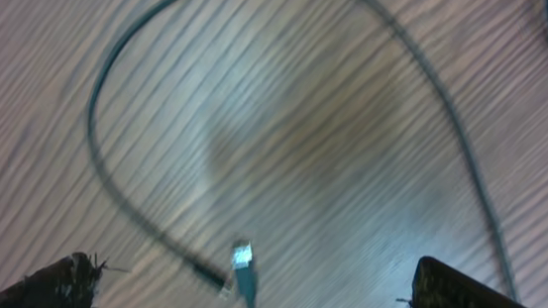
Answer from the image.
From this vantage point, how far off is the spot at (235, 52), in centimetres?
That's 20.8cm.
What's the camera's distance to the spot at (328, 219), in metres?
Maybe 0.228m.
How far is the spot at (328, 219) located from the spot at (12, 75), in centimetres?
Best guess: 24.2cm.
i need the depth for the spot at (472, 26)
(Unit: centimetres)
Roughly 20.4cm.
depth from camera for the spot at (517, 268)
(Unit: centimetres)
Estimated at 23.4cm.
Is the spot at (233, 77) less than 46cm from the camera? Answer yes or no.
Yes.
